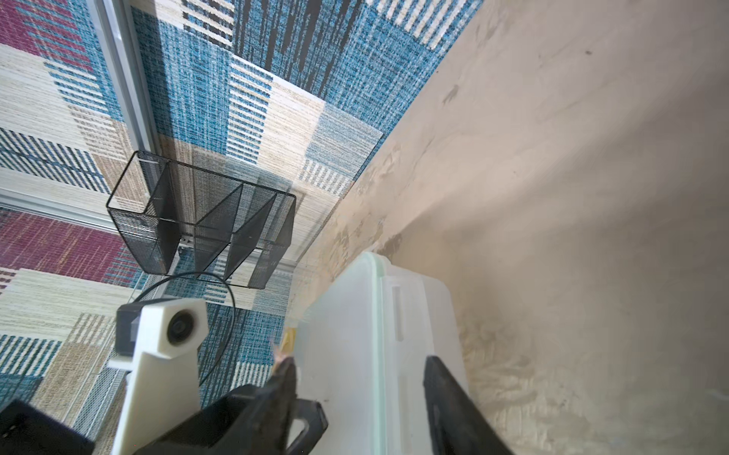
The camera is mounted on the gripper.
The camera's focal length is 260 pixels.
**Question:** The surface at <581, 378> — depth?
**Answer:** around 11.6 cm

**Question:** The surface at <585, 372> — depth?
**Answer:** around 11.5 cm

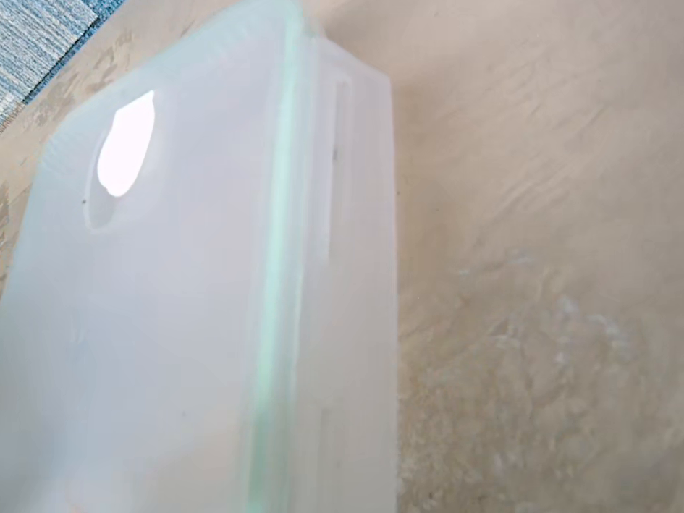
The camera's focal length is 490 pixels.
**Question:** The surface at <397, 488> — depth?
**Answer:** around 15.0 cm

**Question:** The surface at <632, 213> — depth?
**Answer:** around 14.8 cm

